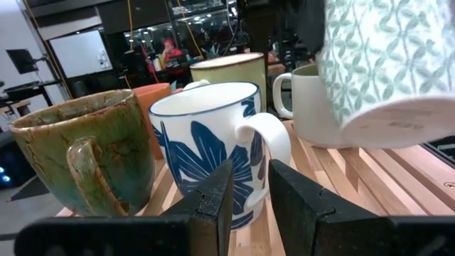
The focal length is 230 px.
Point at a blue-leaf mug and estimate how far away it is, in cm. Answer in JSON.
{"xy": [207, 142], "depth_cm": 14.6}
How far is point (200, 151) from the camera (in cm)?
15.0
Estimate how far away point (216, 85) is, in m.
0.21
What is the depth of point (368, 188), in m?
0.21
